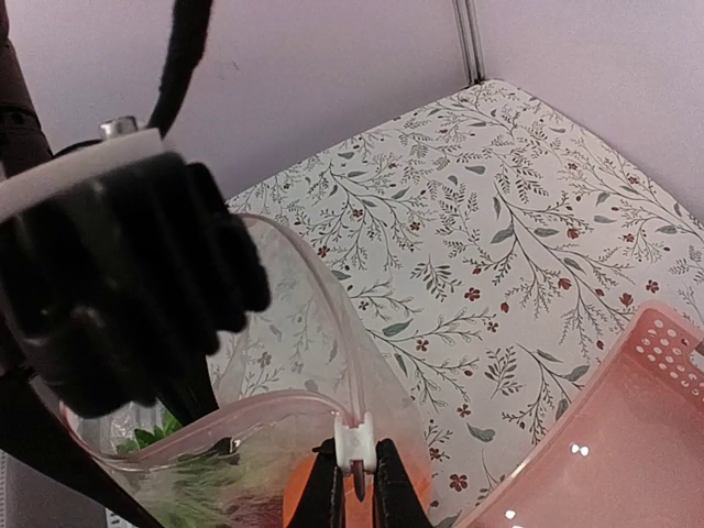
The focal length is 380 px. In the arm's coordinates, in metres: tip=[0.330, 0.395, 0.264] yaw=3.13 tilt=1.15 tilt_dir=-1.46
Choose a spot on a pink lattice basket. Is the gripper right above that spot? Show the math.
Pink lattice basket: pixel (619, 464)
Spot straight below the gripper: (358, 453)
Gap right in the picture ≈ 0.164 m
Gap up in the picture ≈ -0.008 m
Picture right, in the arm's axes = (cos(yaw), sin(yaw)) = (cos(3.13), sin(3.13)) = (-1.000, 0.012)
Picture up, in the arm's axes = (-sin(yaw), cos(yaw)) = (-0.012, -1.000)
Move = gap right × picture right + gap up × picture up = 0.164 × (-1.000, 0.012) + (-0.008) × (-0.012, -1.000) = (-0.164, 0.010) m
Target = tip + move = (0.330, 0.395) + (-0.164, 0.010) = (0.166, 0.405) m
Distance to move = √((-0.164)² + 0.010²) = 0.164 m
Lined up (within 0.02 m)? 0.164 ≥ 0.02, so no
